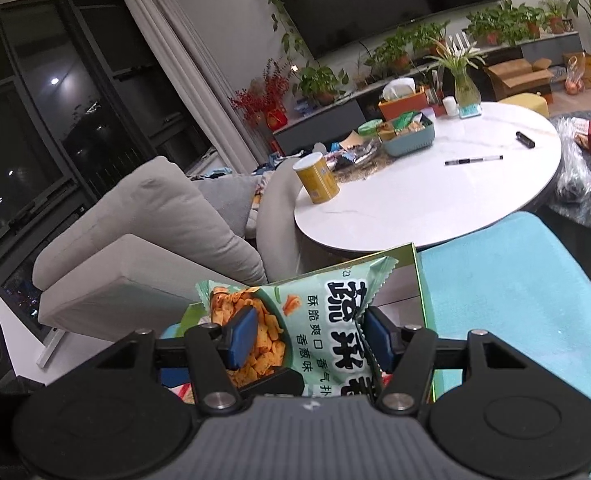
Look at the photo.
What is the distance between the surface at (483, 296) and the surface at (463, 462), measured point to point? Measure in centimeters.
approx 24.9 centimetres
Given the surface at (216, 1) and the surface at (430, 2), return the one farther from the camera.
The surface at (216, 1), I'd say.
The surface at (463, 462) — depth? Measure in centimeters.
Estimated at 3.4 centimetres.
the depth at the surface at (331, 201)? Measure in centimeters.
Depth: 77.2 centimetres.
